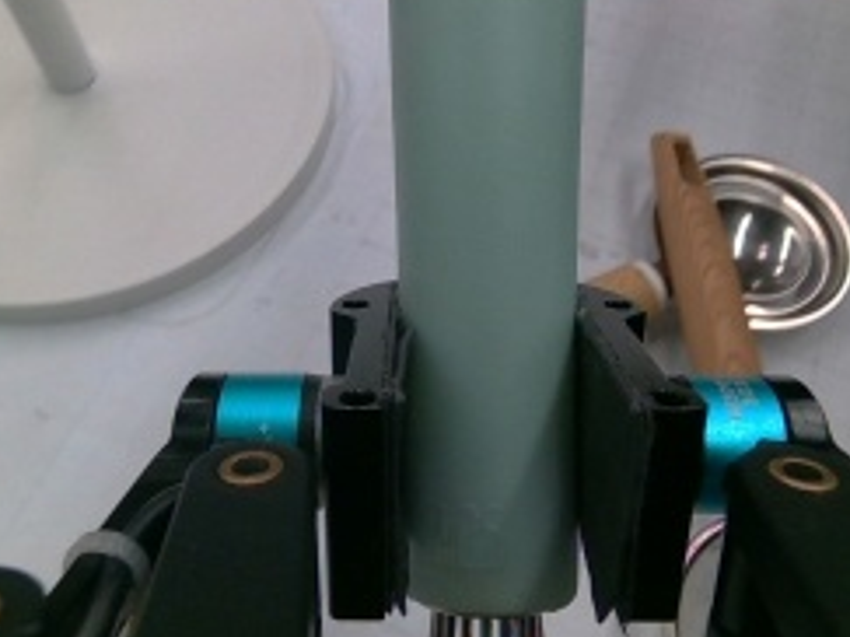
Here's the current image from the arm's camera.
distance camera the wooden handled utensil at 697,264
Around 250 mm
